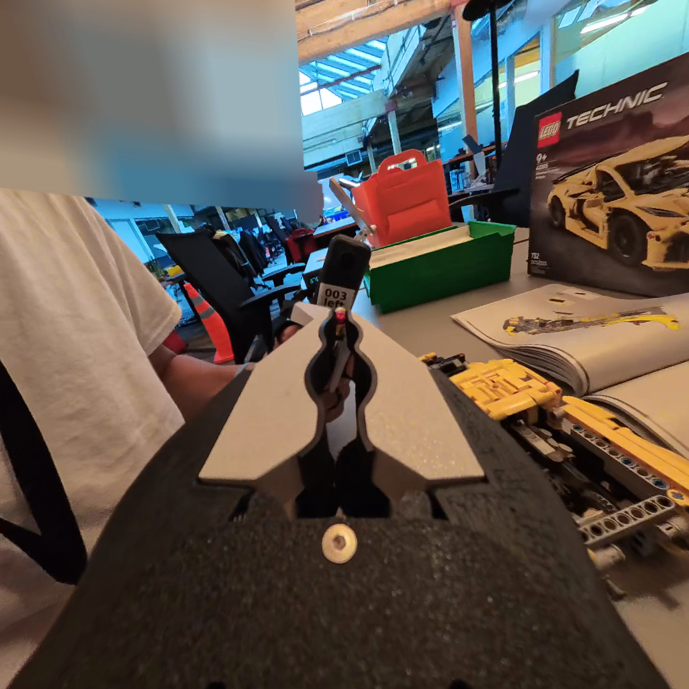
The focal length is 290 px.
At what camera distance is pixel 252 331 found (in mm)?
1331

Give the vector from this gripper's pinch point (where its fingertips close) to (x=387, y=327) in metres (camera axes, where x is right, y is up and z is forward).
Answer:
(0.083, 0.018, 0.397)

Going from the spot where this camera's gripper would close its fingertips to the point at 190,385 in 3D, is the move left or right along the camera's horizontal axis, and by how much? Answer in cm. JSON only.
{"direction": "left", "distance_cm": 19.2}

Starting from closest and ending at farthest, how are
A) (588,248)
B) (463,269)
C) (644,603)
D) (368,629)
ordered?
(368,629)
(644,603)
(588,248)
(463,269)

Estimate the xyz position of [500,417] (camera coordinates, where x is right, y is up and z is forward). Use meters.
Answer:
(0.109, -0.051, 0.202)

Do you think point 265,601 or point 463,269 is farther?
point 463,269

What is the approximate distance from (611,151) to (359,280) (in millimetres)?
391

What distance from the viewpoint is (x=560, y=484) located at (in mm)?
189

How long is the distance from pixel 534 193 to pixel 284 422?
0.62 metres

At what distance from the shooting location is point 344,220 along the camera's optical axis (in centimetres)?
330.8

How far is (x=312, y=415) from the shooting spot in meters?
0.08

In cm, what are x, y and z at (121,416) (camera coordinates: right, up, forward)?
(-18.5, -6.0, 24.0)

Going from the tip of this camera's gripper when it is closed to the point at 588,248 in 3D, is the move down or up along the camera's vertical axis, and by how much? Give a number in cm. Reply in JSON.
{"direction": "up", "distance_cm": 13.2}

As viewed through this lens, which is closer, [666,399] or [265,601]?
[265,601]

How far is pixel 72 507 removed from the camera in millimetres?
200

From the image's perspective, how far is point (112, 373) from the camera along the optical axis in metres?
0.24

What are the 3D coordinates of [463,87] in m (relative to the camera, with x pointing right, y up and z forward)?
(1.772, 3.836, 4.307)

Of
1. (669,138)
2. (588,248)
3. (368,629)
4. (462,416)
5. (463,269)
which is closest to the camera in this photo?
(368,629)

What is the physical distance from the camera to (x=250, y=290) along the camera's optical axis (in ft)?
4.96

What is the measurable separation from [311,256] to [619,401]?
1693 mm

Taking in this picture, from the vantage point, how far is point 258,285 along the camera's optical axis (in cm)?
365.5

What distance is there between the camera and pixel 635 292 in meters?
0.40

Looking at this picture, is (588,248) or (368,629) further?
(588,248)

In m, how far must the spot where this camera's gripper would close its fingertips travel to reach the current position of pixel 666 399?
0.27

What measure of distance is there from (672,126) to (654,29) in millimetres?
5190

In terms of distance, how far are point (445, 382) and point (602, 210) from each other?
0.51 metres

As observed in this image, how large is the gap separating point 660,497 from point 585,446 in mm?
44
